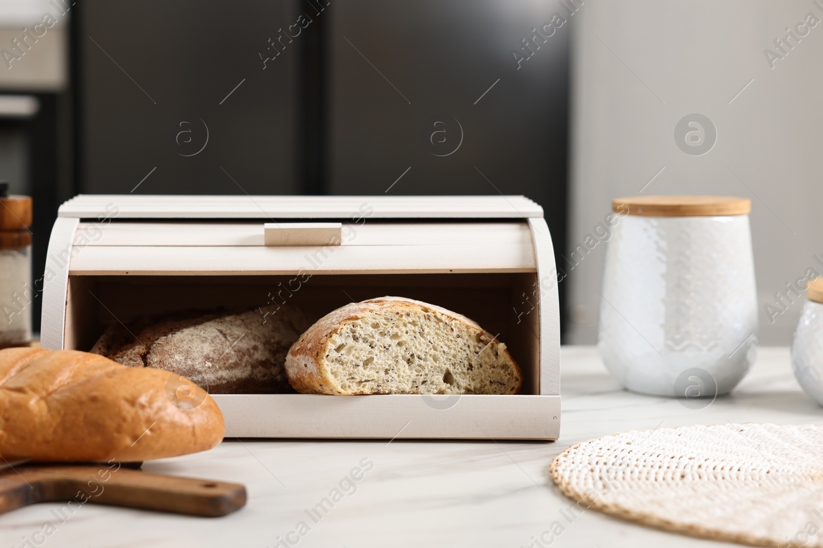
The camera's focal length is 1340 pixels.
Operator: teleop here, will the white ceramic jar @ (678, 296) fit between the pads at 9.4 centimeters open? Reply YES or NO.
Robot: NO.
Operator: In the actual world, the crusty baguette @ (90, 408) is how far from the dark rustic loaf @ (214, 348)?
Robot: ~17.6 centimeters
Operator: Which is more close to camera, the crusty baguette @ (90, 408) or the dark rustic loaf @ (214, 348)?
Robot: It's the crusty baguette.
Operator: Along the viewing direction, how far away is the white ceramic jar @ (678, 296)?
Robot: The camera is 112.5 centimeters from the white ceramic jar @ (678, 296).
